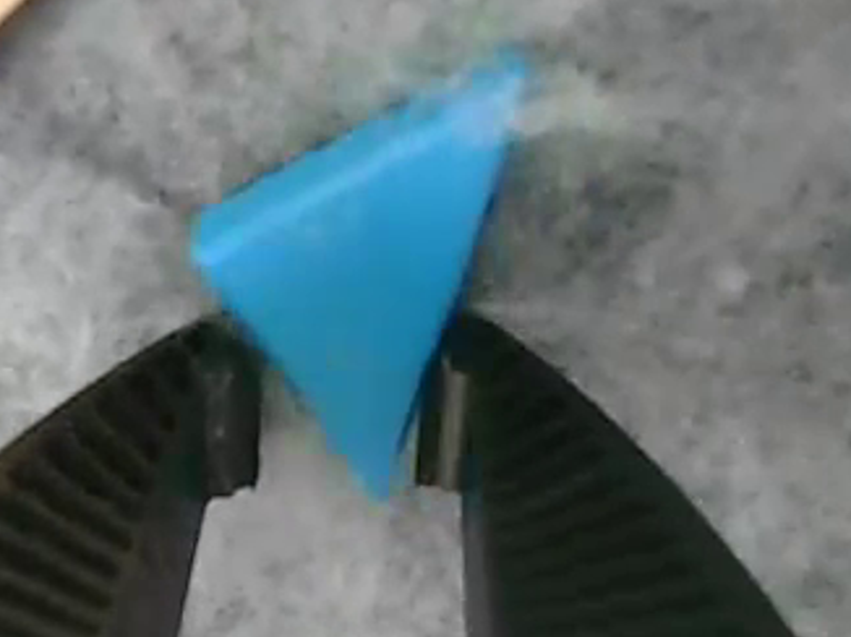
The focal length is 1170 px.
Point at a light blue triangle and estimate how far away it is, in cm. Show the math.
Pixel: (366, 244)
Edges: (220, 202), (462, 279)
Span in the image = √((462 - 220)² + (279 - 202)²) = 254 px
Actual span ≈ 2.4 cm
Distance = focal length · actual span / span in the image = 1170 · 2.4 / 254 = 11.1 cm
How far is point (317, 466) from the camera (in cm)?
13.0
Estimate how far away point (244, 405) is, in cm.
11.7
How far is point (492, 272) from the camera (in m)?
0.117
